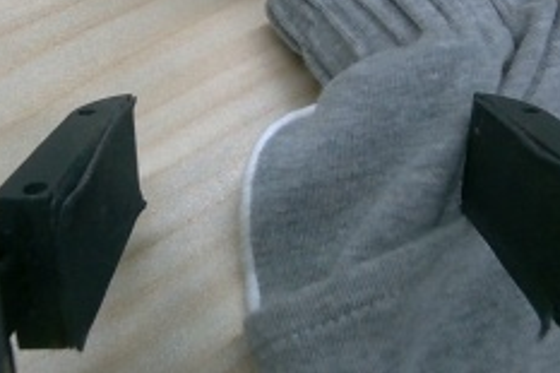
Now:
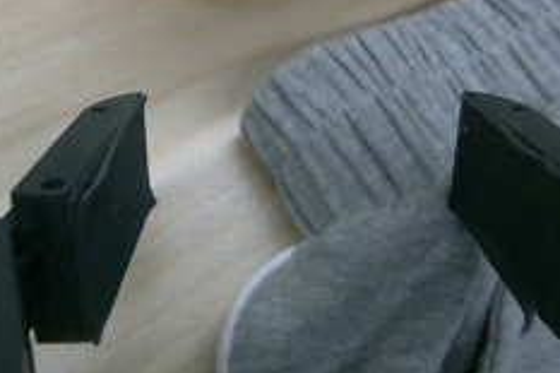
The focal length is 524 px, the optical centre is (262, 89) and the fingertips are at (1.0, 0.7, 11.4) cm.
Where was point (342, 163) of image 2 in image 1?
[366, 16]
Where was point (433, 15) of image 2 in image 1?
out of view
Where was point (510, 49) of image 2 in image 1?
out of view
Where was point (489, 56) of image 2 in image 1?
out of view
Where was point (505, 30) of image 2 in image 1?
out of view
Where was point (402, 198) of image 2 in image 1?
[423, 37]
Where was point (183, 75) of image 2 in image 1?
out of view
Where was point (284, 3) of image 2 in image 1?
out of view
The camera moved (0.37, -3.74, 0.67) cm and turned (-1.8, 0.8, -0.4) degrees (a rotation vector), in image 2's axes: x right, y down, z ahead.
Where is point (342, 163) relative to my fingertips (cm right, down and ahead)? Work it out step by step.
Same point in image 1: (366, 16)
Lens distortion: small
With the camera's turn undone = (366, 16) rotated by (1.8, -0.8, 0.4) degrees = (359, 0)
Parallax in y = 0 - 163 = -163 px
Pixels from centre = 0 - 89 = -89 px
Depth = (focal length * move down - pixels from centre * move ahead) / parallax = (524 * (-3.74) - (-89) * 0.67) / (-163) = (-1959.76 - (-59.63)) / (-163) = -1900.13 / (-163) = 11.7 cm
Right of the camera = (x - centre x) * depth / focal length = (342 - 262) * 11.7 / 524 = 1.8 cm
Down from the camera = (y - centre y) * depth / focal length = (163 - 89) * 11.7 / 524 = 1.7 cm
From the fingertips = (right, down, depth) - fingertips = (1.8, 1.7, 11.7) - (1.0, 0.7, 11.4) = (0.8, 1.0, 0.3) cm
Between the fingers? yes
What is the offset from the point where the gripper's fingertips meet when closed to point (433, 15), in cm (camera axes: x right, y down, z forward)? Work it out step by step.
Same point in image 1: out of view, so can't triangulate
Depth ~ 14.6 cm
Right of the camera = (x - centre x) * depth / focal length = (433 - 262) * 14.6 / 524 = 4.8 cm
Down from the camera = (y - centre y) * depth / focal length = (15 - 89) * 14.6 / 524 = -2.1 cm
From the fingertips = (right, down, depth) - fingertips = (4.8, -2.1, 14.6) - (1.0, 0.7, 11.4) = (3.8, -2.8, 3.2) cm
Between the fingers? no
